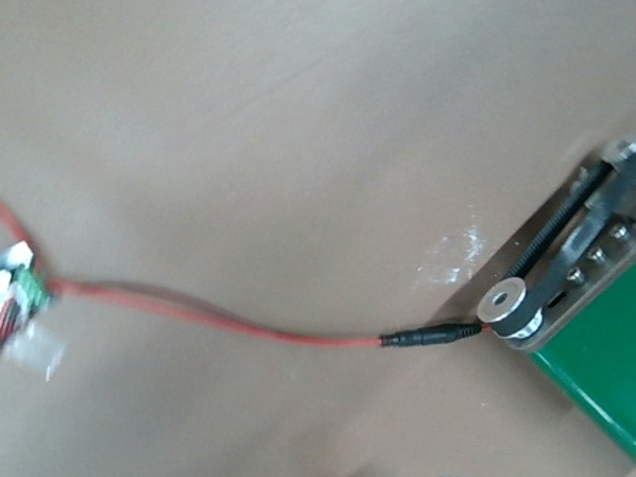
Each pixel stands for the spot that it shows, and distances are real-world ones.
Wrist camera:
How far off is point <185, 359> from point <155, 344>?

0.019 meters

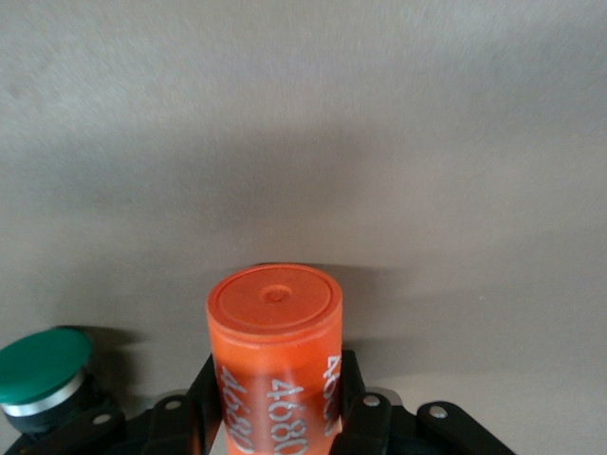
How far off is point <475, 307> from point <519, 17>?

0.100 meters

